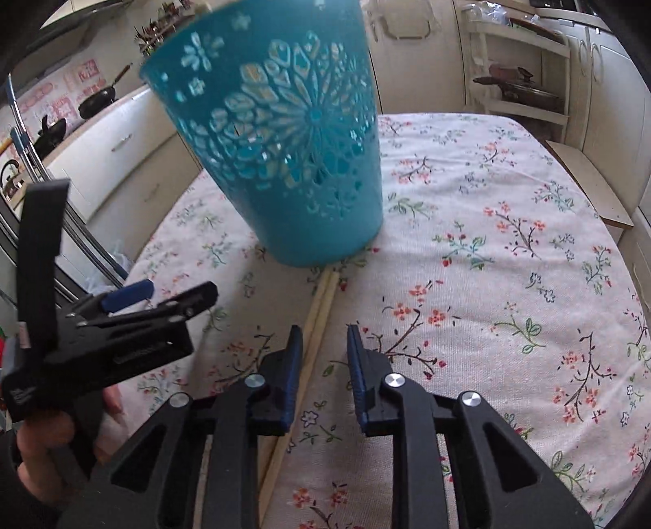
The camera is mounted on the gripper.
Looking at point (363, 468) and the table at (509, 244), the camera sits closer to point (363, 468).
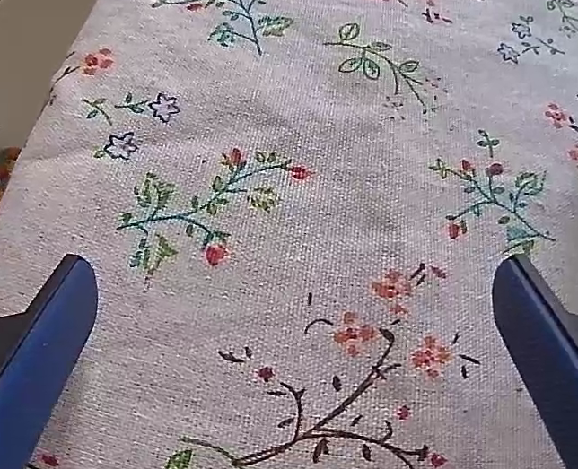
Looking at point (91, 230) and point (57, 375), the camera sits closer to point (57, 375).
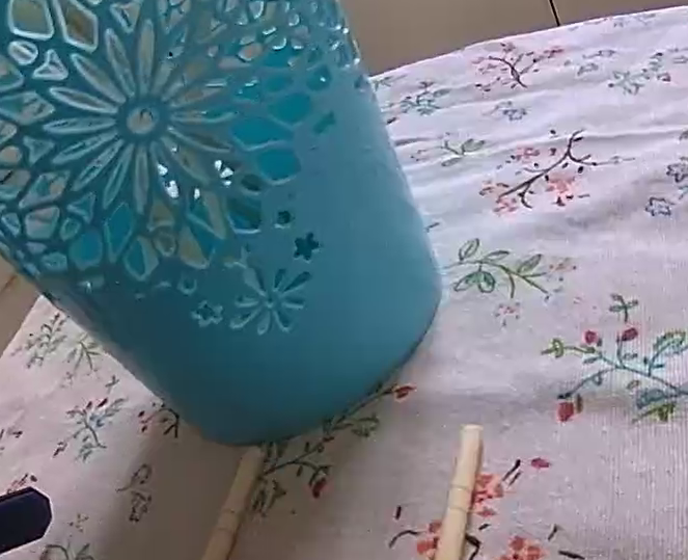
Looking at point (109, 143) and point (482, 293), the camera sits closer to point (109, 143).
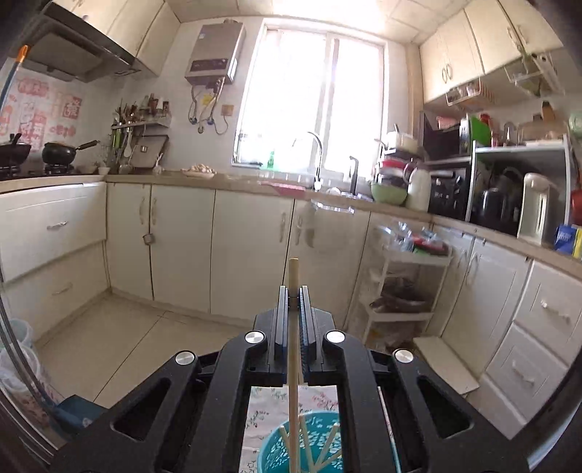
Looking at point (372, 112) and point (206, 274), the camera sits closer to point (206, 274).
